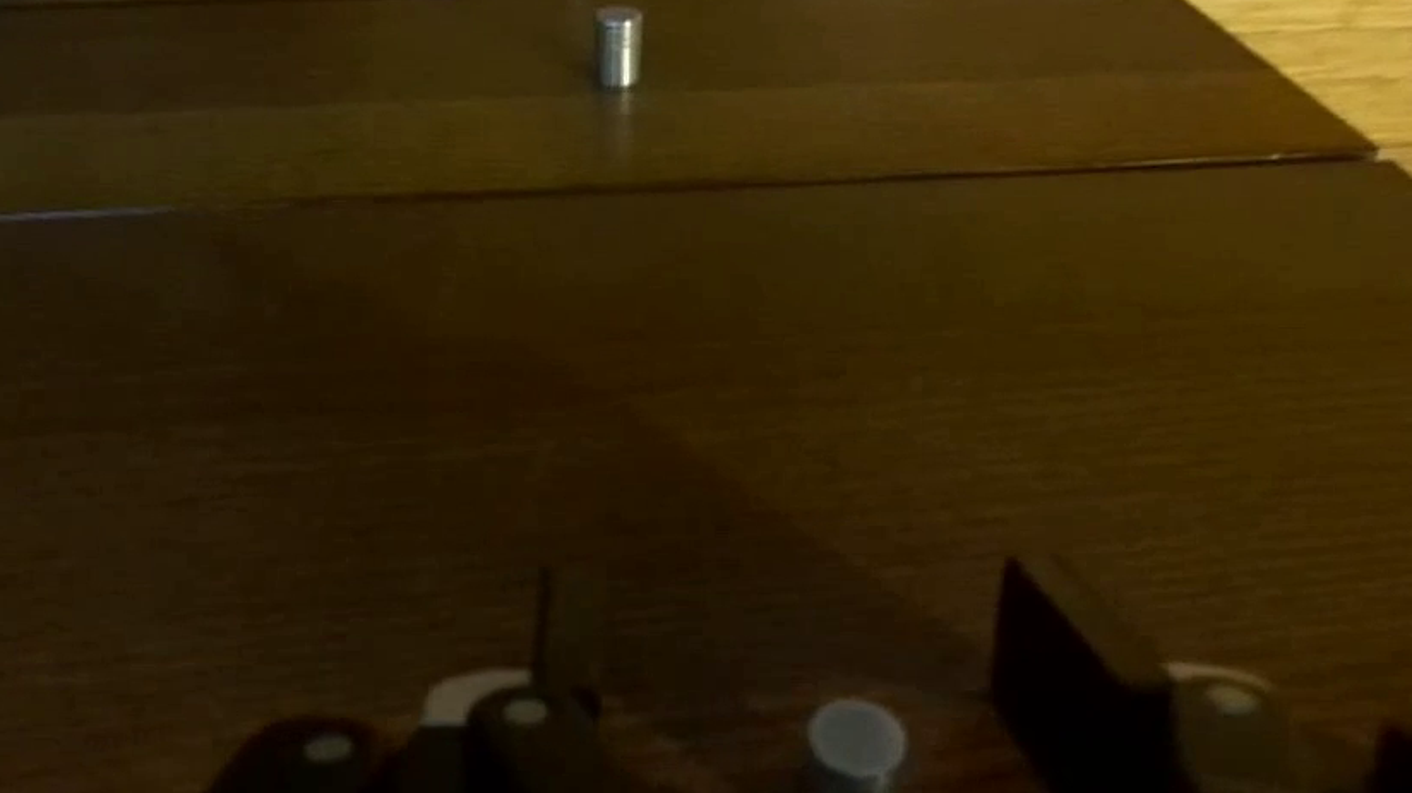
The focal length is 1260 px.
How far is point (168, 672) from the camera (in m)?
0.174
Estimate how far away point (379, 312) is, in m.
0.242
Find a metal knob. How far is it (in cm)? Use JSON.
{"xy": [859, 739], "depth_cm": 14.9}
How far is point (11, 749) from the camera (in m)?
0.163
